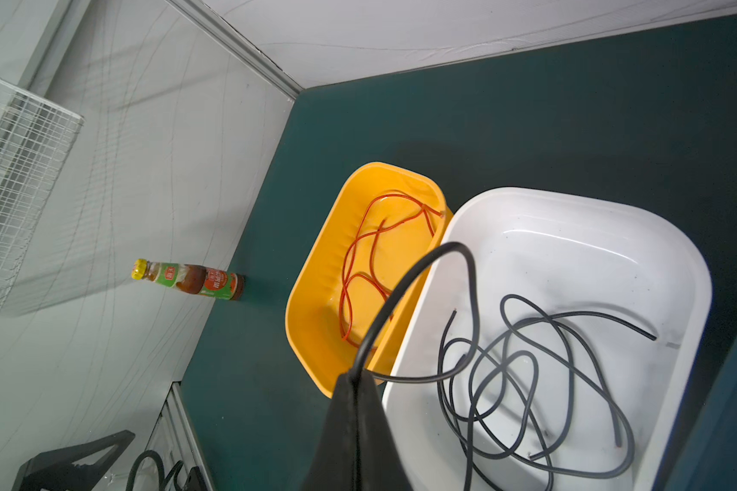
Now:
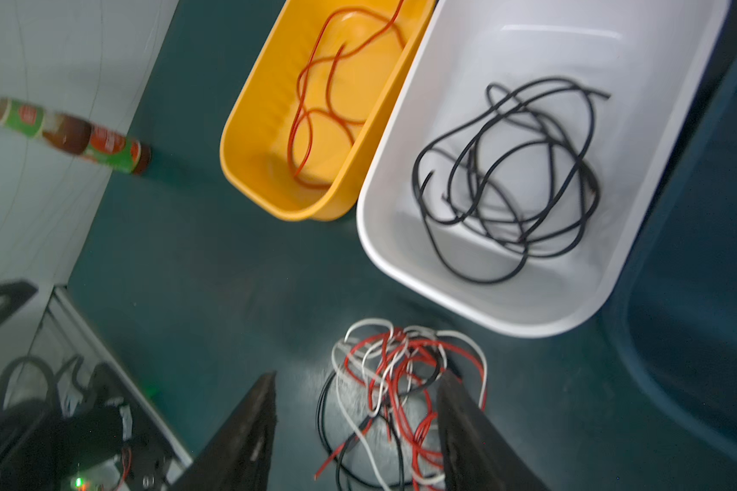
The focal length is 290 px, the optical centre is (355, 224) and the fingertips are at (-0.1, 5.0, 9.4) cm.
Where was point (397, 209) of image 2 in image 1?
[424, 393]
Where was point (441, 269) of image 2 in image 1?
[466, 467]
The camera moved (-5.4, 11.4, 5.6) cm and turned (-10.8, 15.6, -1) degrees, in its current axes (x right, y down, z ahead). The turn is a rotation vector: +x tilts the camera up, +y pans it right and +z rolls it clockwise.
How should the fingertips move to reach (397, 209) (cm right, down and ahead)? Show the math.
In image 1: (424, 393)
Lens distortion: small, but non-square pixels can throw off triangulation
Depth by eye ≈ 26.1 cm
Right of the camera ≈ 3.7 cm
Down from the camera ≈ -1.2 cm
From the fingertips = (right, down, depth) - fingertips = (3.7, -1.2, 26.1) - (-0.1, 5.0, 9.4) = (3.8, -6.2, 16.7) cm
Between the fingers? no
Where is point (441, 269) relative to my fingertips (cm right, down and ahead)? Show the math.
In image 1: (466, 467)
Lens distortion: small, but non-square pixels can throw off triangulation
Depth by eye ≈ 24.7 cm
Right of the camera ≈ 7.2 cm
Down from the camera ≈ 3.6 cm
From the fingertips = (right, down, depth) - fingertips = (7.2, 3.6, 24.7) - (-0.1, 5.0, 9.4) = (7.3, -1.4, 15.3) cm
Between the fingers? no
